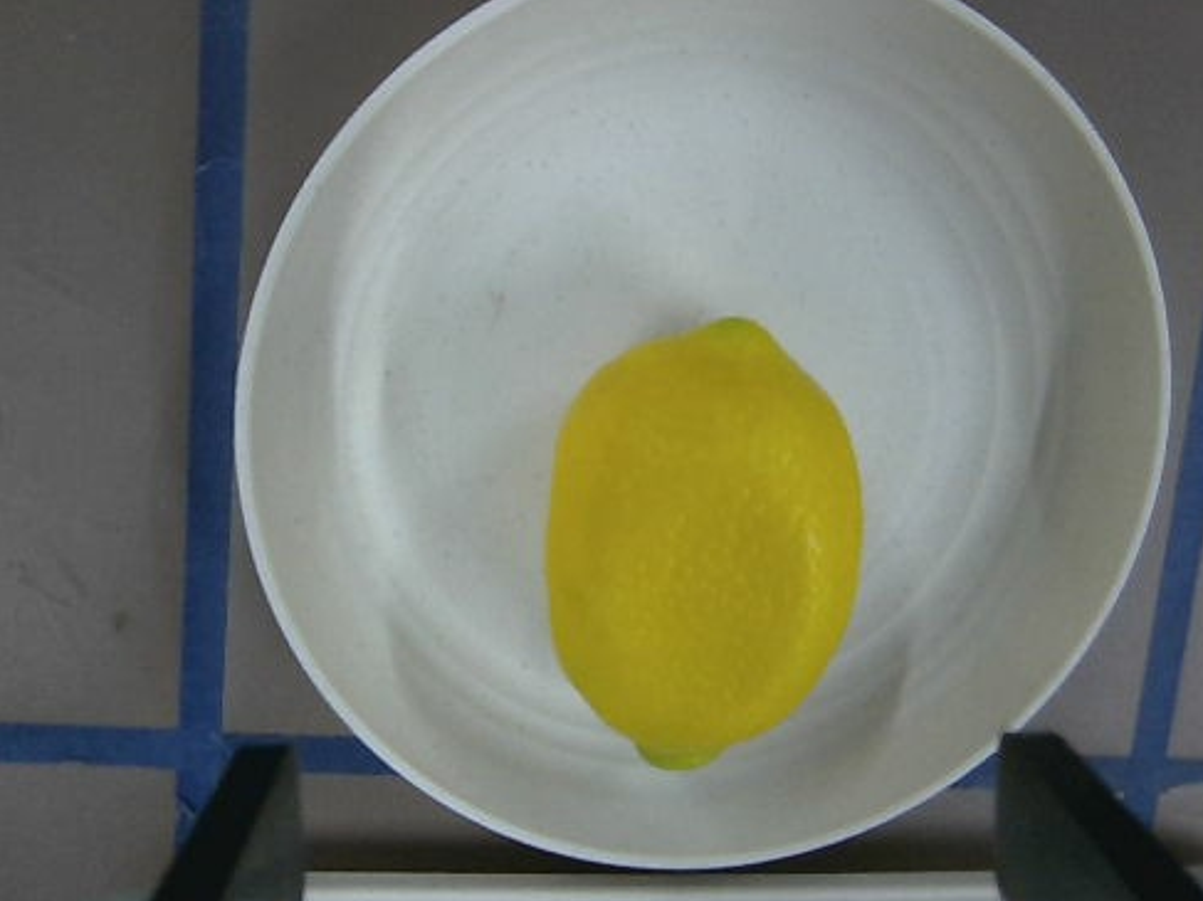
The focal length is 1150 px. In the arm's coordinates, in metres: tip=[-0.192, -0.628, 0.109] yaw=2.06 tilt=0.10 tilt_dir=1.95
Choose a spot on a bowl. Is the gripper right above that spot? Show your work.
Bowl: at (680, 134)
Spot straight below the gripper: (591, 629)
Offset right in the picture ≈ 0.028 m
Offset up in the picture ≈ 0.091 m
Picture right, in the arm's axes = (cos(yaw), sin(yaw)) = (cos(2.06), sin(2.06)) = (-0.470, 0.883)
Picture up, in the arm's axes = (-sin(yaw), cos(yaw)) = (-0.883, -0.470)
Move = offset right · picture right + offset up · picture up = 0.028 · (-0.470, 0.883) + 0.091 · (-0.883, -0.470) = (-0.094, -0.018) m
Target = tip + move = (-0.192, -0.628) + (-0.094, -0.018) = (-0.286, -0.646) m
Distance to move = √((-0.094)² + (-0.018)²) = 0.096 m
Lined up (within 0.02 m)? 0.096 ≥ 0.02, so no
